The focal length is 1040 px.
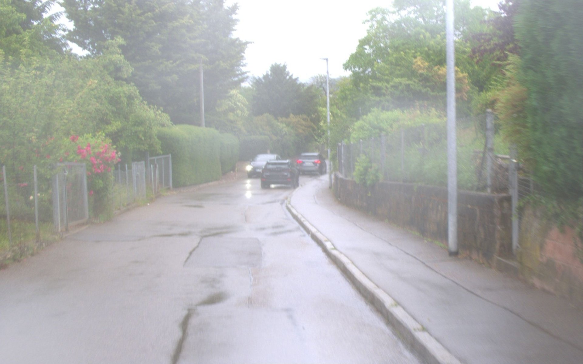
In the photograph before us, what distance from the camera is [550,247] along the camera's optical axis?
35.4 ft

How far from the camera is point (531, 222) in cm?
1170

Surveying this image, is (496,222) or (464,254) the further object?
(464,254)

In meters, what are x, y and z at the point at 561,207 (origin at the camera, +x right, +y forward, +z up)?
(2.66, 10.17, -0.28)

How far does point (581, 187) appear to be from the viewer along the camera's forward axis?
9516mm

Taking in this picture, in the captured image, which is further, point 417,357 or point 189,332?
point 189,332

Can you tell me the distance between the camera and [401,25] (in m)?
69.0

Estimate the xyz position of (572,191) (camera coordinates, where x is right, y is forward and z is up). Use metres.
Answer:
(2.63, 9.68, -0.12)

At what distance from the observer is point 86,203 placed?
2200cm

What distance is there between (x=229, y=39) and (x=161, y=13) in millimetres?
6567

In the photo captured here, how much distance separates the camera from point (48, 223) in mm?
21724

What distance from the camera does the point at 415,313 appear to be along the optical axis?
367 inches

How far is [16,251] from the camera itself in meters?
15.6

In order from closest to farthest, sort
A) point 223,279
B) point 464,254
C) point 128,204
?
point 223,279 → point 464,254 → point 128,204

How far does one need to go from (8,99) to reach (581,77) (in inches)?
513

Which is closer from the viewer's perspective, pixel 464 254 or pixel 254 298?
pixel 254 298

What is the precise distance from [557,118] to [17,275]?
758cm

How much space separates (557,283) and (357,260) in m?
4.42

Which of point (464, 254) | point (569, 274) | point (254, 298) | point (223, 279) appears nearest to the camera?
point (569, 274)

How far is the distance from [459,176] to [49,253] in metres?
6.71

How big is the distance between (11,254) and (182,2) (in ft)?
145

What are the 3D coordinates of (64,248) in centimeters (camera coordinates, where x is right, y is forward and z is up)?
(-379, 1747, -118)

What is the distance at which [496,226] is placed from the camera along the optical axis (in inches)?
528
